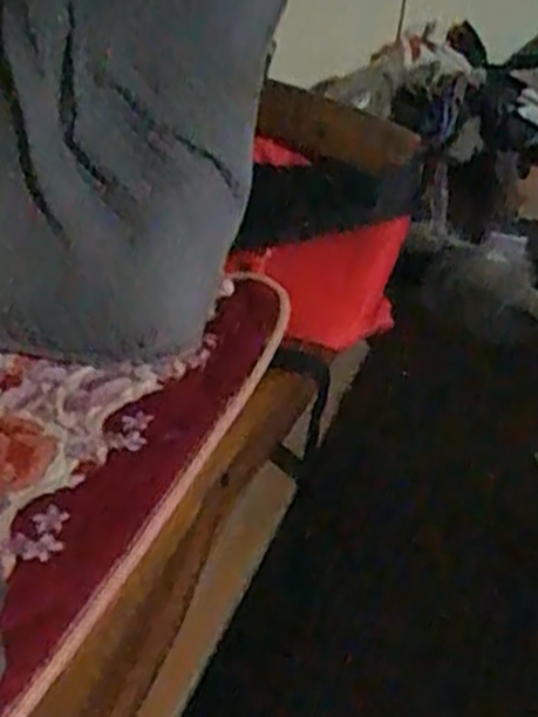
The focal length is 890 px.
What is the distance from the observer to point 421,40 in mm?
1754

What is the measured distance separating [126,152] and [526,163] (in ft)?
2.882

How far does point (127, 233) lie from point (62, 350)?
0.537ft

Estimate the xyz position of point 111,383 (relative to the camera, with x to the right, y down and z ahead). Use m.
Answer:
(-0.178, 0.029, 1.000)

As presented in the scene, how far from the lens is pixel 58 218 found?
3.539 feet

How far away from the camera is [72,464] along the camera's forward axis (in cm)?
89.2

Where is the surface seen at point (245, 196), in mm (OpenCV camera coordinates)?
(-30, -201, 1118)

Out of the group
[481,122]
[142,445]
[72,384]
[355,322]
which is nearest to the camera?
[142,445]

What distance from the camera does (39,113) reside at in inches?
44.02

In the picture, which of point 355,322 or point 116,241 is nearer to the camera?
point 116,241

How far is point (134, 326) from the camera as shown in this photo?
105.0cm

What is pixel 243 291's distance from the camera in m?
1.075

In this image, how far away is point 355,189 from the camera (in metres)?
1.099

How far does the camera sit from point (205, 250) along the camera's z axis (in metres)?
1.088

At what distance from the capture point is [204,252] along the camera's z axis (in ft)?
3.574

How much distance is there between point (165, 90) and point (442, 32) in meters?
0.830

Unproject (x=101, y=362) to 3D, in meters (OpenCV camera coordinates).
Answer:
(-0.193, 0.005, 1.018)

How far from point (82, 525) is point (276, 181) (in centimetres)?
56.3

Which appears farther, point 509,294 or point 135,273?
point 509,294

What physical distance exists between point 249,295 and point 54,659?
0.504m

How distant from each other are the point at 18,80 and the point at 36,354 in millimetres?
360

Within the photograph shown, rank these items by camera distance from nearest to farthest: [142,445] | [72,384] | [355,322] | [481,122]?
[142,445] < [72,384] < [355,322] < [481,122]
